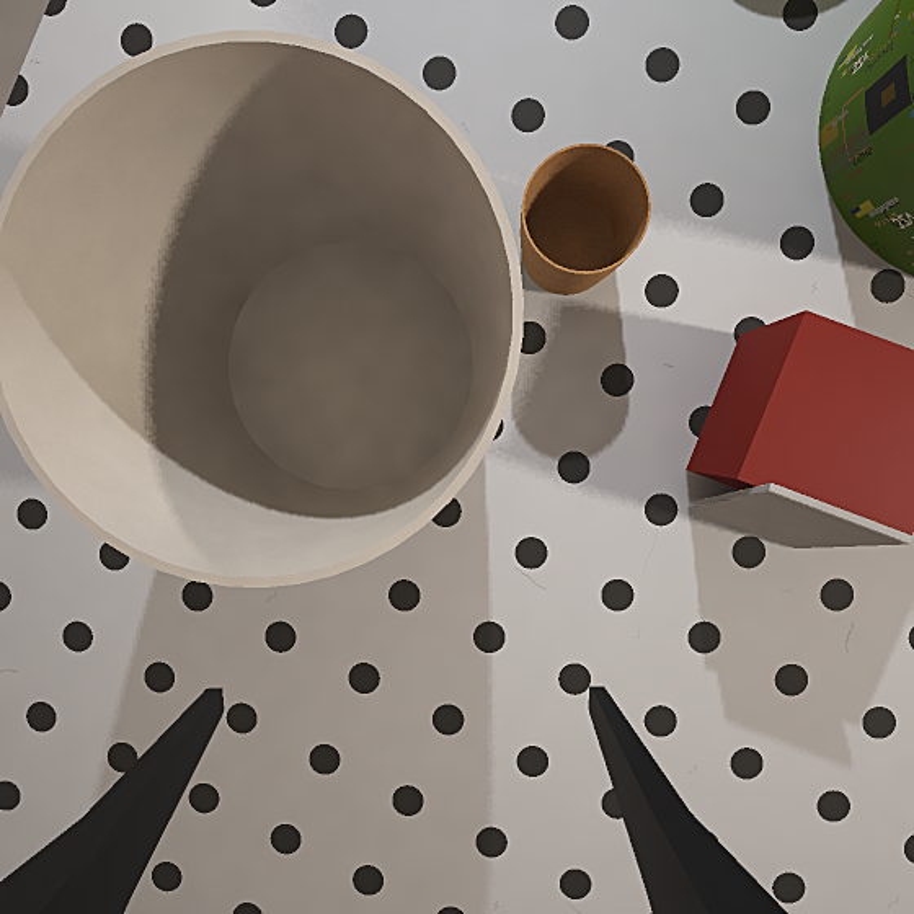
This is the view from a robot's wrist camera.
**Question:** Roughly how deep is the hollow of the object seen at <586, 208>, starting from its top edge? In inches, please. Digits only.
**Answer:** 1.9

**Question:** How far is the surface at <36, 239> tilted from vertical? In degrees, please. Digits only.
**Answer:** 1

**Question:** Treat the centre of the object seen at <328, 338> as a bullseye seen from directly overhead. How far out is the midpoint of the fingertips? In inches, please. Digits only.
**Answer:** 4.5

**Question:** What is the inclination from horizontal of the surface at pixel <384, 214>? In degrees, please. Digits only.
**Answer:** 82

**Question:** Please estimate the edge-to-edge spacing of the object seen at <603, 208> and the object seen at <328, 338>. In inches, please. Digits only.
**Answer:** 1.0

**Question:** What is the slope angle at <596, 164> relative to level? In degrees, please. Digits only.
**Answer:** 87

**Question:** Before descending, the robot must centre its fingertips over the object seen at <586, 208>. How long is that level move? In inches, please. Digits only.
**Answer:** 6.9

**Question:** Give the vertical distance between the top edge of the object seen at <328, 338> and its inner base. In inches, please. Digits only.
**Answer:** 5.3

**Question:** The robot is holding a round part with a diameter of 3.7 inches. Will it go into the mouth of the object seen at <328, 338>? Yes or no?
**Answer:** yes

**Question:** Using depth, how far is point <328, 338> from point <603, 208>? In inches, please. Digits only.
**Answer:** 6.2

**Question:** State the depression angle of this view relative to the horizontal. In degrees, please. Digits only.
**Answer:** 87

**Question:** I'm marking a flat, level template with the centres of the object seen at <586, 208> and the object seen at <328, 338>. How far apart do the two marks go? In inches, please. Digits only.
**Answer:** 5.2

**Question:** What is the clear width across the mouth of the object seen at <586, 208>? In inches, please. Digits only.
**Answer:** 2.1

